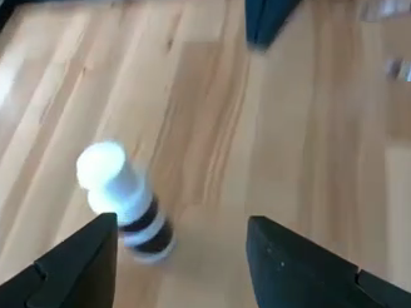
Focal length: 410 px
Report the depth value at the spot at pixel (356, 134). (Unit: mm) Number only.
Answer: 301
Report the depth value at the black-and-white striped paint bottle @ (124, 203). (Unit: mm) Number only.
Answer: 210
Report the depth value at the spot at pixel (88, 82). (Unit: mm) Number only.
Answer: 389
Report the depth value at the spot at pixel (46, 53). (Unit: mm) Number only.
Answer: 431
